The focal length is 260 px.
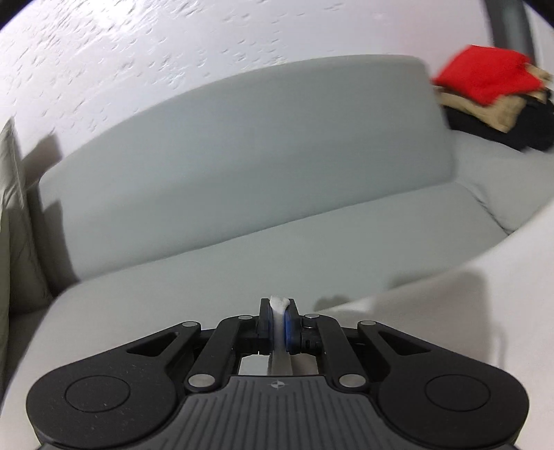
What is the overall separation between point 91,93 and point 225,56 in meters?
0.33

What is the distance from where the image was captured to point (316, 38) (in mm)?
399

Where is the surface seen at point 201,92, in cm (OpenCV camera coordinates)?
(-12.9, -25.5, 36.4)

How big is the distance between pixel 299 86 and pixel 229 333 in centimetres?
39.8

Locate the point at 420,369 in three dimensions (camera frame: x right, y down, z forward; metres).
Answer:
(0.041, 0.036, 0.060)

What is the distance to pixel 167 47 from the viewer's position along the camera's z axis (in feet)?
1.24

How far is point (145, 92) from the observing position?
429mm

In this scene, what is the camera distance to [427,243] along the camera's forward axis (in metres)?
0.24

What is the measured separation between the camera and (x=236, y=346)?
0.274 ft

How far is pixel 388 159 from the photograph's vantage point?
379mm

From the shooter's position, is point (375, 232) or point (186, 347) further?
point (375, 232)

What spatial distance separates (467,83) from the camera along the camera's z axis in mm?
289

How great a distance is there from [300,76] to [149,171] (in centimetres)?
29.9

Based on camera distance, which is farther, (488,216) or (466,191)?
(466,191)

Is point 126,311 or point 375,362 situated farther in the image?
point 126,311

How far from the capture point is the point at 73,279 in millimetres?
433

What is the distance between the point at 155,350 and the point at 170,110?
0.42m
